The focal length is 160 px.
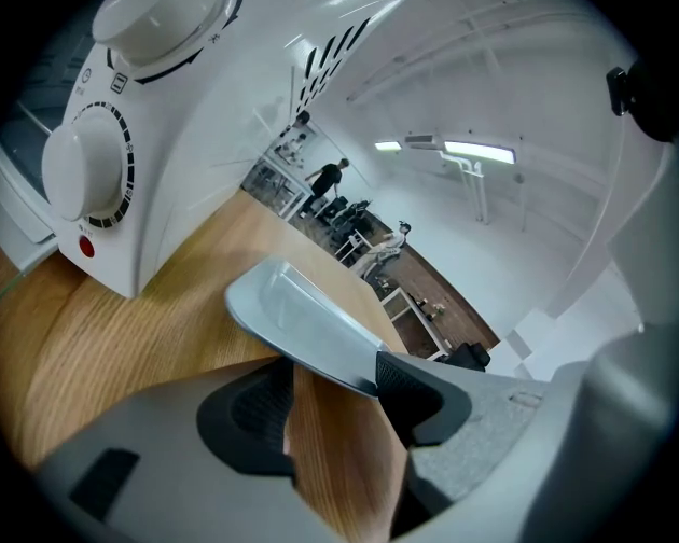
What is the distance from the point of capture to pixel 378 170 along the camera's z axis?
4.79 metres

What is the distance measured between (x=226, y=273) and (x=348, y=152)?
5.57m

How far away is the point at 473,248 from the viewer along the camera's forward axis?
8.130 ft

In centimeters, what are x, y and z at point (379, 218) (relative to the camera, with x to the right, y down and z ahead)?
(115.7, -152.8, 449.4)

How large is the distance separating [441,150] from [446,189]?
58.38 inches

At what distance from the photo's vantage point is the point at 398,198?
14.183 ft

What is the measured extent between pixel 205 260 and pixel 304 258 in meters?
0.23

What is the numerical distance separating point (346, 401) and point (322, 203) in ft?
17.43

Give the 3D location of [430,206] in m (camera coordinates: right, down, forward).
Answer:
(2.166, -1.553, 3.469)

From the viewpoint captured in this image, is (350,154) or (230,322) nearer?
(230,322)

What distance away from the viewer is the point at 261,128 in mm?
119

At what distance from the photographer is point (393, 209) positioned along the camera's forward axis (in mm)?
4266

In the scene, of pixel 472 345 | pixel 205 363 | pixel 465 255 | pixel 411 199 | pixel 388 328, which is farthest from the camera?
pixel 411 199

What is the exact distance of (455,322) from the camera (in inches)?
88.30

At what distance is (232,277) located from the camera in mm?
167

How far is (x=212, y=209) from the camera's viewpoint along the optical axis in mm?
187

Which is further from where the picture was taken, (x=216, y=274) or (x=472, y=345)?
(x=472, y=345)

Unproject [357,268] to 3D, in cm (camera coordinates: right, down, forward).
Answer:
(35.1, -5.3, 321.5)

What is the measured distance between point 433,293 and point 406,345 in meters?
1.04

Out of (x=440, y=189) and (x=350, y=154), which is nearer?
(x=440, y=189)

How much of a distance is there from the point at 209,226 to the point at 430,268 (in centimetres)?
336.8

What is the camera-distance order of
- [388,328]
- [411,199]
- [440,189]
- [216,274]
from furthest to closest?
[411,199]
[440,189]
[388,328]
[216,274]

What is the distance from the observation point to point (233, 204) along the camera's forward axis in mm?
275
